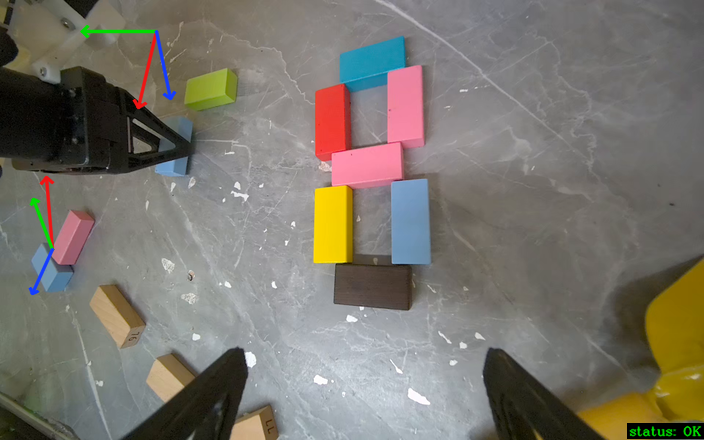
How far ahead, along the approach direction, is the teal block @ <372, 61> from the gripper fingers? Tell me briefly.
189 millimeters ahead.
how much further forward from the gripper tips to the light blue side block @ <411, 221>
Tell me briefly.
Around 103 millimeters forward.
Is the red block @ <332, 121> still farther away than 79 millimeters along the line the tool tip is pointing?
Yes
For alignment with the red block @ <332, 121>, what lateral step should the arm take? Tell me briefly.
I'd say 26 millimeters to the left.
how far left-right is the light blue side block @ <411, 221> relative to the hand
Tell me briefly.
37 millimeters to the right or so.
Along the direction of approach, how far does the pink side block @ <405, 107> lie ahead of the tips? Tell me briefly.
156 millimeters from the fingertips.
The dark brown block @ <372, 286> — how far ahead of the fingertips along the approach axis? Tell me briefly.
Roughly 85 millimeters ahead of the tips.
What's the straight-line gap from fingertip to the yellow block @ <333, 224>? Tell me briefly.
Estimated at 121 millimeters.
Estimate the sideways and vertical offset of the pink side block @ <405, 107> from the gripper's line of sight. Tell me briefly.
Shift it 35 millimeters to the right and 75 millimeters up.
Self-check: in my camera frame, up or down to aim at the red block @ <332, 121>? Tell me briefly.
Shift up, then it points at the red block @ <332, 121>.
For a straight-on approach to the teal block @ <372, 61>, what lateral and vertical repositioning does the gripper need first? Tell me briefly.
Just 9 millimeters to the right and 108 millimeters up.
